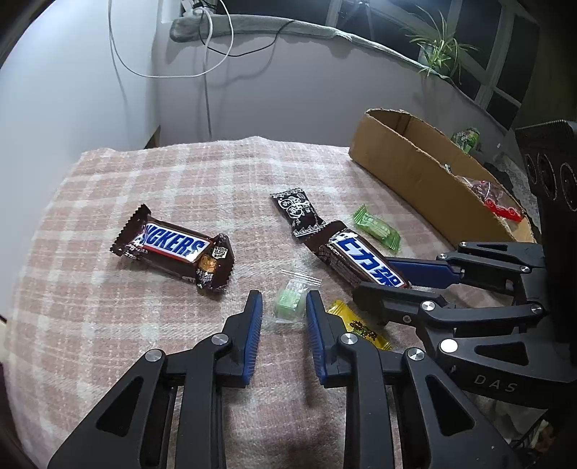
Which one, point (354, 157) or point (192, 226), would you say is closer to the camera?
point (192, 226)

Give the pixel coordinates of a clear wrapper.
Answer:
(288, 302)

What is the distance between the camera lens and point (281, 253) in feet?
0.49

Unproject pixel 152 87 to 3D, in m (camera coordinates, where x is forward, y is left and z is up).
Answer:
(0.389, 0.337, 0.390)

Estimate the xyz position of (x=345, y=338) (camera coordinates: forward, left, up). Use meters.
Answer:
(0.076, -0.023, -0.037)

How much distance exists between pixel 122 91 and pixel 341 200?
43.6 centimetres

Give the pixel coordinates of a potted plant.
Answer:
(440, 47)

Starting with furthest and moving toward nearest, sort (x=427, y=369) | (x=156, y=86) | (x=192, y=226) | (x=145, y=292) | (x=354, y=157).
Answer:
(x=156, y=86)
(x=354, y=157)
(x=192, y=226)
(x=145, y=292)
(x=427, y=369)

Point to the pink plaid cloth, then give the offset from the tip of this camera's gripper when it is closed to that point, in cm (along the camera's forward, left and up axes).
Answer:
[126,324], offset (-3.4, 9.1, -1.4)

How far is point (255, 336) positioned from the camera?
9.3 cm

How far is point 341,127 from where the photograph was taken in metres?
0.63

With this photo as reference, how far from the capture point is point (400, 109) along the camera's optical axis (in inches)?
22.95

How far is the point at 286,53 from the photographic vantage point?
42.7 centimetres

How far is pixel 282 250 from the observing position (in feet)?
0.49

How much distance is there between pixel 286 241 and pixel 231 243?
3.8 cm

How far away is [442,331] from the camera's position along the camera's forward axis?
7.0 centimetres

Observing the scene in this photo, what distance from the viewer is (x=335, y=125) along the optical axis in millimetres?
622

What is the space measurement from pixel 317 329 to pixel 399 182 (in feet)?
0.62

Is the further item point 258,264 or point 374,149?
point 374,149

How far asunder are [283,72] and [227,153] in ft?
1.47
